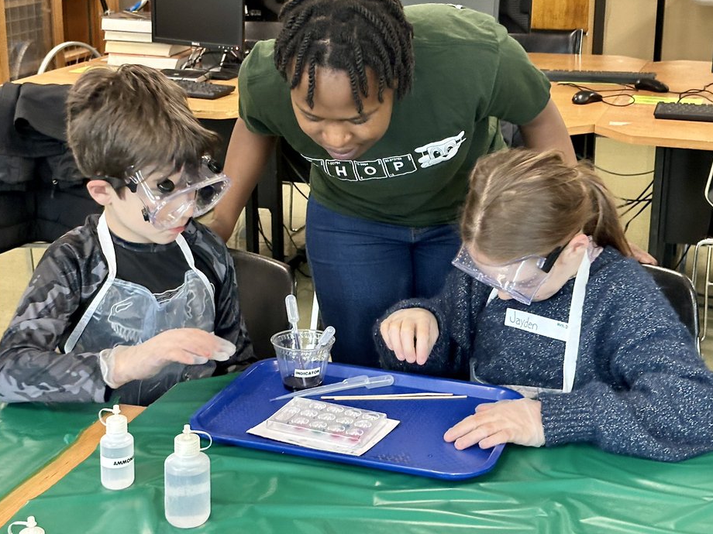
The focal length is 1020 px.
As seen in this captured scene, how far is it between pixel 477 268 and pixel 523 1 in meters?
2.71

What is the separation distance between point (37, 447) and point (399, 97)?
708 mm

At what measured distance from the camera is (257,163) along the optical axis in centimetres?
185

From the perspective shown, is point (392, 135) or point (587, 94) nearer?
point (392, 135)

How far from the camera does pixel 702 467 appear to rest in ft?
4.14

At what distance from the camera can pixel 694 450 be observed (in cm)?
128

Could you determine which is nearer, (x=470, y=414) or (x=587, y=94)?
(x=470, y=414)

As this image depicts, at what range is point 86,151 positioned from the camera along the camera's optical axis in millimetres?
1578

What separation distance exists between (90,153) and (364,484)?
70cm

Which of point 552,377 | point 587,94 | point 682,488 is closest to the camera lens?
point 682,488

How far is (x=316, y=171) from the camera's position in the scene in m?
1.94

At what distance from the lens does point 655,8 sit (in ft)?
19.8

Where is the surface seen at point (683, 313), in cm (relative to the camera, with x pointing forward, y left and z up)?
(168, -54, -8)

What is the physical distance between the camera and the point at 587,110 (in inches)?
125

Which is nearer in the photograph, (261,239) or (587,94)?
(587,94)

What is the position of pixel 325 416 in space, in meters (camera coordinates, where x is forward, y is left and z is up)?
(1.36, 0.04, -0.20)

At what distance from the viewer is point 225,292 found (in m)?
1.75

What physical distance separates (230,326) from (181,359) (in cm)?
40

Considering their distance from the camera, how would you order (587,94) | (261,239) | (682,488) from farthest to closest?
(261,239) → (587,94) → (682,488)

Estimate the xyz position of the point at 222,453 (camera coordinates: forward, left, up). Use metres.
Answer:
(1.29, 0.17, -0.23)

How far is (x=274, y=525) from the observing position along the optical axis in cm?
114

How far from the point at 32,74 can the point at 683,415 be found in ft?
15.8

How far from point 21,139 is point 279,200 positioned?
1.05 meters
